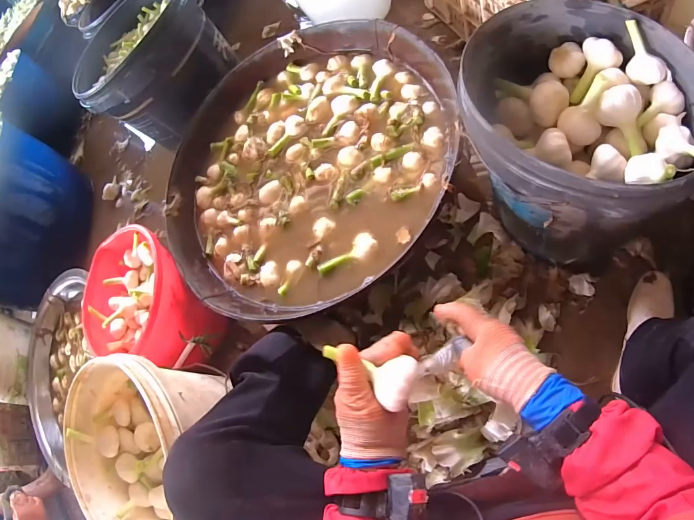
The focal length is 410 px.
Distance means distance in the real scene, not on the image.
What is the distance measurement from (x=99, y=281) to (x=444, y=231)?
732mm

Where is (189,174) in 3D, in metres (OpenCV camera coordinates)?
(-0.365, -0.190, 0.881)

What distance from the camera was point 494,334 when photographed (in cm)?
38.0

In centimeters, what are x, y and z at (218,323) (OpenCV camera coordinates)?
(-25.7, 12.3, 78.2)

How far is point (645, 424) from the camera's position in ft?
0.86

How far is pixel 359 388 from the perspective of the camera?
15.11 inches

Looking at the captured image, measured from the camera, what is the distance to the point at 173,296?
70.2cm

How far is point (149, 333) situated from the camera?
2.101ft

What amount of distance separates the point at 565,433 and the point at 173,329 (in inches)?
25.67

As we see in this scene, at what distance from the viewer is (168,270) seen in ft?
2.29

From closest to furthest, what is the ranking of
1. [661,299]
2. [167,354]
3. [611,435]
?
1. [611,435]
2. [661,299]
3. [167,354]

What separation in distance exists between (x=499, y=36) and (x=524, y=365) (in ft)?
1.37

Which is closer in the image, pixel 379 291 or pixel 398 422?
pixel 398 422

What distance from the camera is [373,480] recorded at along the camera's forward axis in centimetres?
35.1

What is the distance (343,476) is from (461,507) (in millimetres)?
142

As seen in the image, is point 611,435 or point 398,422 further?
point 398,422

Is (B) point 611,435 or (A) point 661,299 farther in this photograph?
(A) point 661,299

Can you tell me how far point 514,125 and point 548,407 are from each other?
0.41 m

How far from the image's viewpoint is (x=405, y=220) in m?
0.66

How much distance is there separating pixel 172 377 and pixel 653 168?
0.69 metres

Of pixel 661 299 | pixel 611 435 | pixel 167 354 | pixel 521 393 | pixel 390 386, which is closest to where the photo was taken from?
pixel 611 435

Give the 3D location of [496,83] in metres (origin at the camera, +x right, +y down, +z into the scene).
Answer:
(0.211, -0.264, 0.541)

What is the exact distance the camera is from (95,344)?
728 mm
